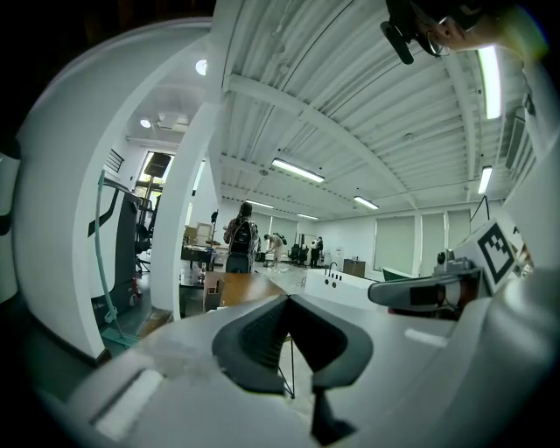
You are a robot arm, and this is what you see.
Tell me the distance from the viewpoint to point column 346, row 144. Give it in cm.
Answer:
166.9
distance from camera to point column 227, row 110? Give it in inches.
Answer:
57.3
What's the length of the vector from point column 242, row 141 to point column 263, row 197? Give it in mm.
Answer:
2650
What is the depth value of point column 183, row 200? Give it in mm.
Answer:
1027
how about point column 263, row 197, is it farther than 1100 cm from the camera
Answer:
nope
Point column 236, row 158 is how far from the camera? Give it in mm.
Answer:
2720
